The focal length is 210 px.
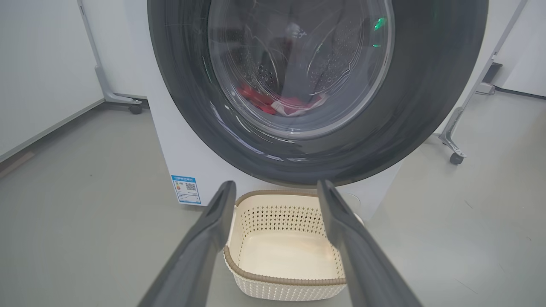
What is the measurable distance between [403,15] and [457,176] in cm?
90.7

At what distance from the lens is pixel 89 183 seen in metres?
0.67

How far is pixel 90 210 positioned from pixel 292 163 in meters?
0.61

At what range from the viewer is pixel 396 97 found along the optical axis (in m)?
0.35

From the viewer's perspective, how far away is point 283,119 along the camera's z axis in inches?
17.55

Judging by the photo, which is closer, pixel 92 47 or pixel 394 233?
pixel 394 233

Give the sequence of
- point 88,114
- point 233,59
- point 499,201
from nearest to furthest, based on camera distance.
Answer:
point 233,59 < point 499,201 < point 88,114

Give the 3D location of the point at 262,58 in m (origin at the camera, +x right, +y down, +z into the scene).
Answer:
(-0.024, -0.213, 0.416)

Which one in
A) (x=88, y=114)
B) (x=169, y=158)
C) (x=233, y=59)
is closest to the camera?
(x=233, y=59)

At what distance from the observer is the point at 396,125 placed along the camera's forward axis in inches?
14.34

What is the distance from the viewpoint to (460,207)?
2.464 ft

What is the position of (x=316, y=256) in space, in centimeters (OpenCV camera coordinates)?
(11.0, 23.7, 54.0)

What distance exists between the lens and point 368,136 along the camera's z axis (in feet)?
1.28

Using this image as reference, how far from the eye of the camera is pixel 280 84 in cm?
44.8

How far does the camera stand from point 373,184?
52.0 centimetres

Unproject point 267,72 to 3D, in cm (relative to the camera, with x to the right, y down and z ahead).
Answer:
(-1.3, -19.2, 43.3)

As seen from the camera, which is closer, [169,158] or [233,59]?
[233,59]

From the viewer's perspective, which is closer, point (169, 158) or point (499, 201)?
point (169, 158)

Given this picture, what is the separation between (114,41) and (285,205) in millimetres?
1027

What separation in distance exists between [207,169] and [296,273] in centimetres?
33.1

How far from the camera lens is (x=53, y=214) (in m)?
0.56

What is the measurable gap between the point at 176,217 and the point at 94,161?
0.45 m

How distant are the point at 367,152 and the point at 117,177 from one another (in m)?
0.78
